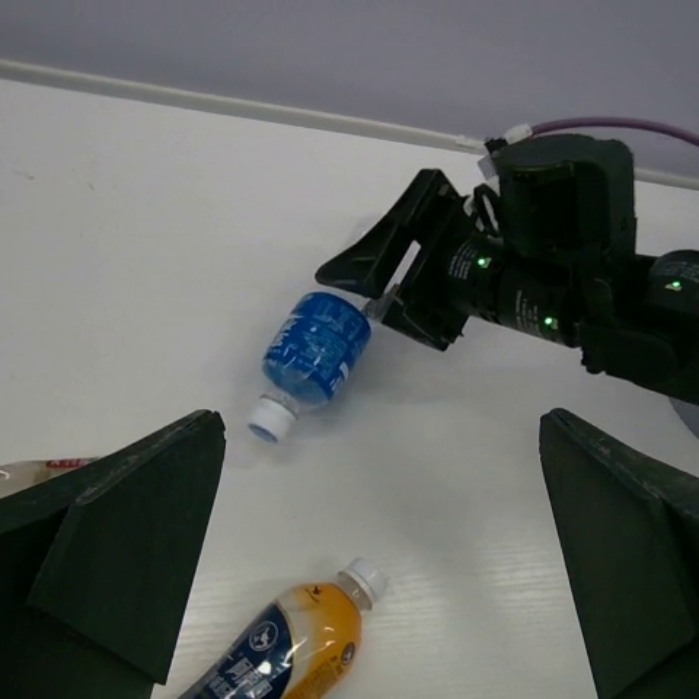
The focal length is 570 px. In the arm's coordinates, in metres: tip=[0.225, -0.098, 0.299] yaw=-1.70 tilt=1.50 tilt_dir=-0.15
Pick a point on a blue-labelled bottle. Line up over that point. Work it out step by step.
Blue-labelled bottle: pixel (318, 345)
Where the gripper would land: (287, 605)
Offset right in the image ≈ -0.001 m
Offset up in the image ≈ 0.165 m
Image right, in the arm's axes = (cos(yaw), sin(yaw)) = (cos(-1.70), sin(-1.70)) = (-0.129, -0.992)
Image up, in the arm's axes = (-sin(yaw), cos(yaw)) = (0.992, -0.129)
Move = offset right * image right + offset up * image up = -0.001 * (-0.129, -0.992) + 0.165 * (0.992, -0.129) = (0.164, -0.020) m
Target = tip + move = (0.225, -0.098) + (0.164, -0.020) = (0.389, -0.118) m
Distance to move = sqrt(0.164^2 + (-0.020)^2) = 0.165 m
Lined up before moving (within 0.02 m)? 0.165 >= 0.02, so no
